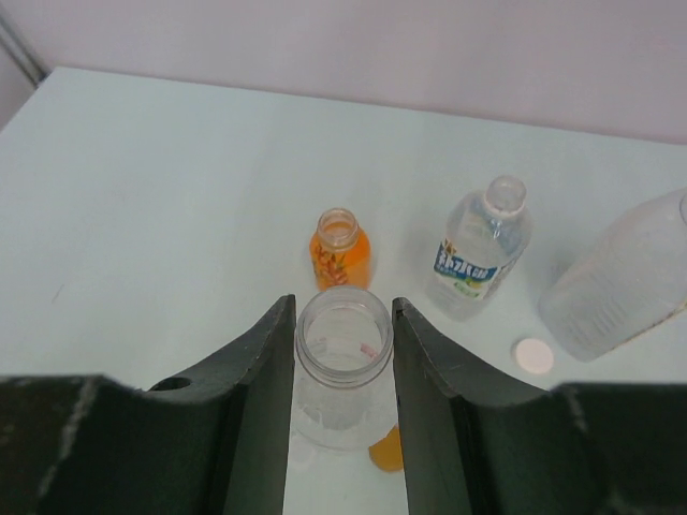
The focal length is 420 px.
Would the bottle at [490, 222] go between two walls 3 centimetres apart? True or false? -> false
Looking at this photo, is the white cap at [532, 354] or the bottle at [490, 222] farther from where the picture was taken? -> the white cap
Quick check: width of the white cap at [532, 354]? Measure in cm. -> 4.1 centimetres
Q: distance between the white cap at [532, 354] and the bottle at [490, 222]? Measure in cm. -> 18.3 centimetres
